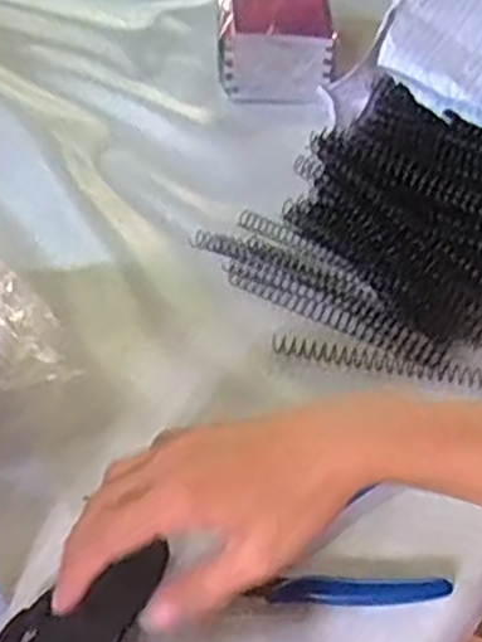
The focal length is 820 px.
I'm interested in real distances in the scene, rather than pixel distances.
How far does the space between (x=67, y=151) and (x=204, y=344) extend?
0.221m

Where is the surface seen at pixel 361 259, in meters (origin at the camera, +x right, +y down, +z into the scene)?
(0.080, -0.039, 0.541)

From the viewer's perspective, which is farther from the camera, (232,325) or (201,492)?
(232,325)

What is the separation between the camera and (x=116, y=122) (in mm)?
691

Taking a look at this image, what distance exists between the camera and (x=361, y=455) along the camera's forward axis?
0.338 metres

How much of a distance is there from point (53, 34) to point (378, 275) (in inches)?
16.57

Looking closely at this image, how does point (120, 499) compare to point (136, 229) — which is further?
point (136, 229)

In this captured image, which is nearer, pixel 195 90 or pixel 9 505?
pixel 9 505

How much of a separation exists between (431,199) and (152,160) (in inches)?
8.68

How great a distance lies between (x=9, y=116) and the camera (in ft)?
2.289

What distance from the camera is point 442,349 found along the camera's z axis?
1.674 feet

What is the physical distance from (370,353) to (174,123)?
11.46 inches

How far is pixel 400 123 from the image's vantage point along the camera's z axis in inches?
23.74

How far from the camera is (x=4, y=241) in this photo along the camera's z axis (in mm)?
590

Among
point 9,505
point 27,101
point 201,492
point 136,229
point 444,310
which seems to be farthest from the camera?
point 27,101

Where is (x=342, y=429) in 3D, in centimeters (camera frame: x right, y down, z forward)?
(4.4, 4.7, 34.5)

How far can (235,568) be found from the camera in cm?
33.8

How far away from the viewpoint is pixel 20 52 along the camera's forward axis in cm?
76.8

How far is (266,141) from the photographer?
676 millimetres

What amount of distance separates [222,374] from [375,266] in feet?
0.401

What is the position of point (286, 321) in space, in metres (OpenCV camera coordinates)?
(0.031, 0.002, 0.537)

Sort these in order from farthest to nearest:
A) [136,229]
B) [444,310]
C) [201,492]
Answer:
[136,229] > [444,310] > [201,492]

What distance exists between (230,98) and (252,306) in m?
0.241
